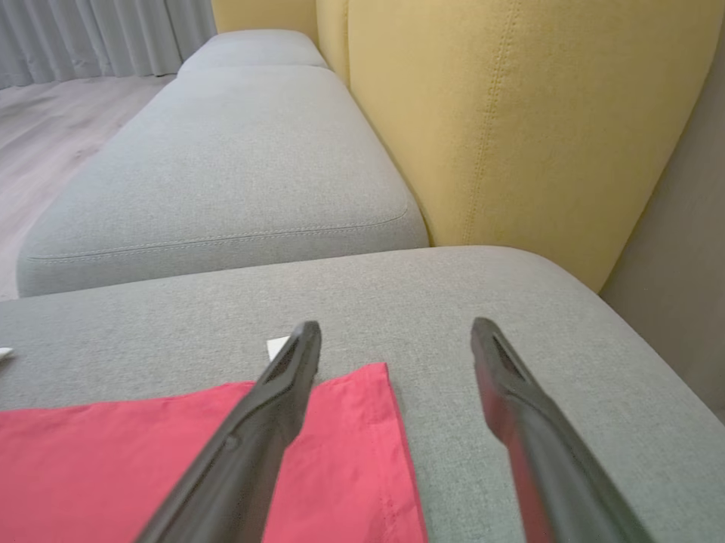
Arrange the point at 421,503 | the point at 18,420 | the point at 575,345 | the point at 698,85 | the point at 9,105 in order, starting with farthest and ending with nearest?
the point at 9,105 > the point at 698,85 > the point at 575,345 > the point at 18,420 > the point at 421,503

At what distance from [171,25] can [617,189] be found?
343.9cm

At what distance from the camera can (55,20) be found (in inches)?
110.78

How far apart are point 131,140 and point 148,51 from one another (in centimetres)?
290.8

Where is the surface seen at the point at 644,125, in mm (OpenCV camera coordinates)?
(340, -177, 432)

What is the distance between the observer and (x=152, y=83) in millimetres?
2807

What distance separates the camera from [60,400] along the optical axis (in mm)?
241

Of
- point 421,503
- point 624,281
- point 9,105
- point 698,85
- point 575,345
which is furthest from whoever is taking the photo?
point 9,105

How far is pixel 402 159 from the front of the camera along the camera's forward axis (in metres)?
0.692

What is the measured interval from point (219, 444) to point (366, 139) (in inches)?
29.25

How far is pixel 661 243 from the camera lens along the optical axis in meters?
0.517

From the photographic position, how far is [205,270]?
489 mm

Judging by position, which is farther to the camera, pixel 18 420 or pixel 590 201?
pixel 590 201

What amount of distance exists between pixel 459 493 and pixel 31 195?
1.757 metres

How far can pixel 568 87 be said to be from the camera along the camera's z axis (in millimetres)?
396

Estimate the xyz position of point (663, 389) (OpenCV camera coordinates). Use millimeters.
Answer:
(228, 89, 256)

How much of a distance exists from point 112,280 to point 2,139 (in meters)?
2.153

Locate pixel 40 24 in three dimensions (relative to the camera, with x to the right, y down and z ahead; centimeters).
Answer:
(-228.6, -175.8, 280.3)

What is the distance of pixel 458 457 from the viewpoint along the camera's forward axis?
0.206 metres

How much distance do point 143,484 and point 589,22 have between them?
1.721 ft

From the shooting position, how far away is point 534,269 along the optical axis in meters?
0.386

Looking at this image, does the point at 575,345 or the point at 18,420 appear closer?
the point at 18,420

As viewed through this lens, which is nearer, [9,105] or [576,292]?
[576,292]
